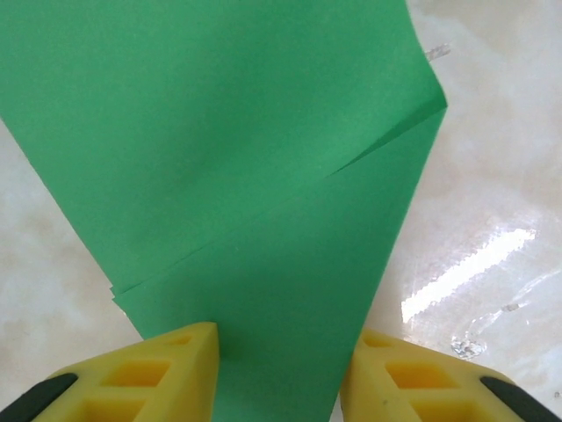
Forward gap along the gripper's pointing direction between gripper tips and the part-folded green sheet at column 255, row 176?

0.7 inches.

